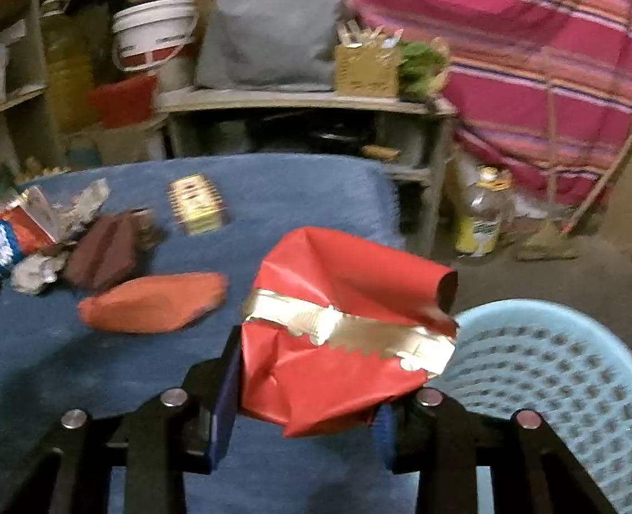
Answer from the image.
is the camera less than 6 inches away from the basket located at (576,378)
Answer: No
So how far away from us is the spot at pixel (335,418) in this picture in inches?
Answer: 3.3
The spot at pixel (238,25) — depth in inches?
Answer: 29.8
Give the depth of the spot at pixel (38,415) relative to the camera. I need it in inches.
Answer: 7.1
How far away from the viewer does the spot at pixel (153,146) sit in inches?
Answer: 31.0
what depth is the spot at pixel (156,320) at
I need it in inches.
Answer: 10.5
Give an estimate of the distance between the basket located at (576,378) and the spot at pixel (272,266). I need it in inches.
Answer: 13.4
